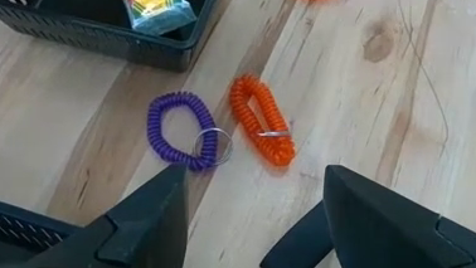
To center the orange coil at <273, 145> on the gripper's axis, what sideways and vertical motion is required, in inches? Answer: Right by 0.9 inches / down by 1.7 inches
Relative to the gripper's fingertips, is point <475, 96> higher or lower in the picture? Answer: Higher
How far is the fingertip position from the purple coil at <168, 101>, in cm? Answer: 15.9 centimetres
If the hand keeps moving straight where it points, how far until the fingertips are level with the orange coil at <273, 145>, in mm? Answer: 123 millimetres
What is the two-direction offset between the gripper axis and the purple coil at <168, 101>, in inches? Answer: Left by 1.6 inches / down by 1.0 inches
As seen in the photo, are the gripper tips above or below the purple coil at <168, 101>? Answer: Below
